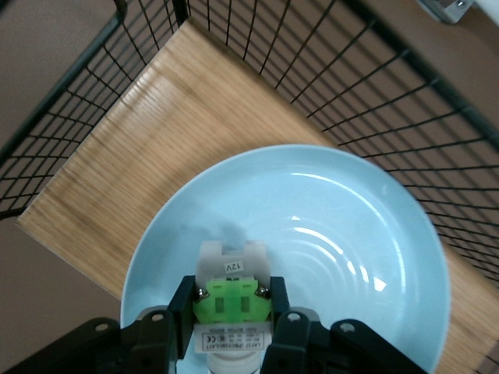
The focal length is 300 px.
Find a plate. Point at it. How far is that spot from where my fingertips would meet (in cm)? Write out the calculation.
Where the fingertips would meet: pixel (233, 304), depth: about 16.4 cm
Plate: pixel (354, 247), depth: about 18.0 cm
Ahead = object depth - fingertip depth = 18.0 - 16.4 = 1.6 cm
Right of the fingertips: about 7.1 cm
Down from the fingertips: about -2.8 cm
Distance = sqrt(ahead^2 + right^2 + down^2) = sqrt(1.6^2 + 7.1^2 + (-2.8)^2) = 7.8 cm
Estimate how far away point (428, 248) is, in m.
0.173
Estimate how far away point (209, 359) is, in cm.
15.4
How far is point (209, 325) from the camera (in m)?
0.145
